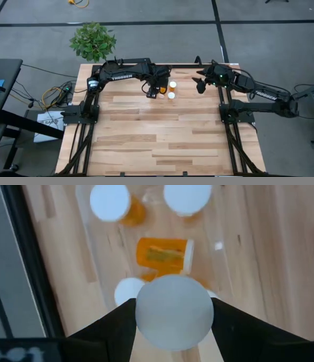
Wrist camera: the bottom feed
lens-to-bottle near 173,311 distance - 3.9 inches
3D distance between the spot at pixel 288,343 and the bottle near 173,311 - 2.3 inches
which farther the basket near 221,242 or the spot at pixel 288,343 - the basket near 221,242
distance from camera to the spot at pixel 209,339 - 9.8 inches
farther from lens, the spot at pixel 78,189 or the spot at pixel 278,258 - the spot at pixel 78,189
the spot at pixel 42,275 vs the spot at pixel 181,229 nearer - the spot at pixel 181,229
